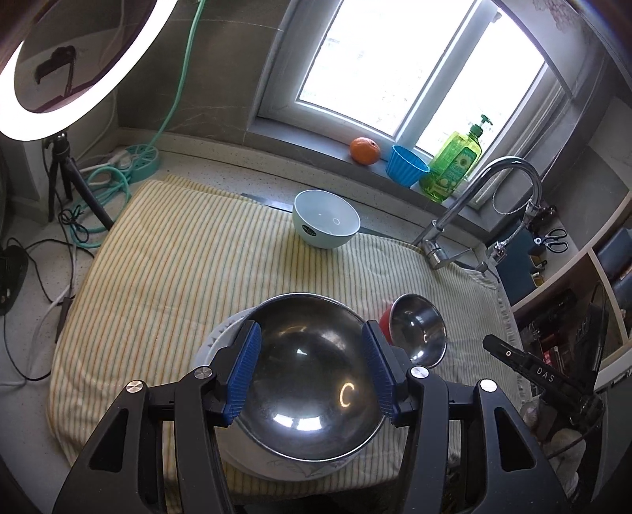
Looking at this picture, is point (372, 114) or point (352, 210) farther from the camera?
point (372, 114)

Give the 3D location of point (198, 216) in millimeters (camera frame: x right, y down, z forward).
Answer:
(-177, -72, 346)

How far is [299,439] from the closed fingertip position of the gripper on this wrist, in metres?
0.10

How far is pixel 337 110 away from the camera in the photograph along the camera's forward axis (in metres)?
0.55

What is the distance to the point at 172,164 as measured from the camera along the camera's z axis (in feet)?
1.45

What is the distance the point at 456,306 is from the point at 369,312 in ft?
0.80

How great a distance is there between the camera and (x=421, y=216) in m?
0.61

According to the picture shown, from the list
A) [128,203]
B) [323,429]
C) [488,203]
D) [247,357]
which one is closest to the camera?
[247,357]

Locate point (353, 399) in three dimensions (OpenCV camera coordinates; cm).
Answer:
(3.8, 12.2, 19.1)

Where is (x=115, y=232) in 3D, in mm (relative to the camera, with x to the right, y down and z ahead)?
(-283, -44, 265)

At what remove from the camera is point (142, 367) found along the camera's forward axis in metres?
0.20

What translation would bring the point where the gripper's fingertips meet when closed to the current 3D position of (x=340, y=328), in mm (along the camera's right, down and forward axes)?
(28, 27, 92)

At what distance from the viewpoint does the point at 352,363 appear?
8.36 inches

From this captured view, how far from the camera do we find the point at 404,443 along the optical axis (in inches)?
9.60

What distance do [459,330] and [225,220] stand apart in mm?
479

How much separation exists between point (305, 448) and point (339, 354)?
0.313 ft

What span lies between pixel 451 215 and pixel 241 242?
400mm

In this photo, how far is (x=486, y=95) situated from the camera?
1.446ft

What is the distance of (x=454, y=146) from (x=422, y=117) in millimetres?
114

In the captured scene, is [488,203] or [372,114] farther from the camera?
[488,203]

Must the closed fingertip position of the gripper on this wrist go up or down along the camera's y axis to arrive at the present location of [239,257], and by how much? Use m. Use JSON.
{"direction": "up", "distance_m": 0.042}

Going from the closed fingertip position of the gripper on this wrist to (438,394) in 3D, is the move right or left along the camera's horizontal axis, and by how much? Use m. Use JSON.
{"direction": "right", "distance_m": 0.041}

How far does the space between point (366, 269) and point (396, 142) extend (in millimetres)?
412

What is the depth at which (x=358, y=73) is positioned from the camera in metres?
0.46

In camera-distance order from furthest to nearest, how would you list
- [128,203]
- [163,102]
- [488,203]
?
[488,203]
[163,102]
[128,203]

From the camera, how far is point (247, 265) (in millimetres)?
325

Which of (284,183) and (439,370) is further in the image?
(284,183)
